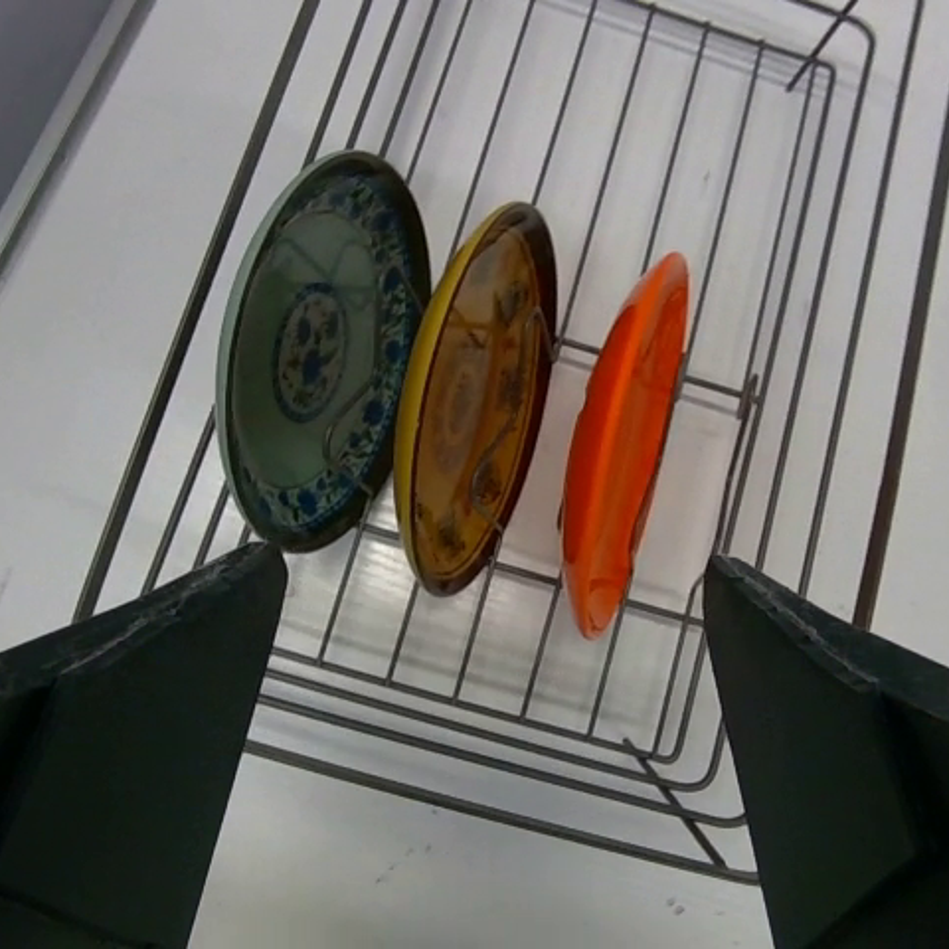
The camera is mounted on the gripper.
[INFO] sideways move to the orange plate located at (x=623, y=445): 3.9cm right
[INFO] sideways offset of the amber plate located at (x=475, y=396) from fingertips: 1.3cm left
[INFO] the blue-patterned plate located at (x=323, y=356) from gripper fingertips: 18.0cm
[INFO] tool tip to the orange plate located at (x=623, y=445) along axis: 9.0cm
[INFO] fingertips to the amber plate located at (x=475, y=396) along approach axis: 14.2cm
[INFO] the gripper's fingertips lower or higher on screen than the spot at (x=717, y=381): lower
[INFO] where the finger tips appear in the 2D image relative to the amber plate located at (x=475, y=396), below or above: below
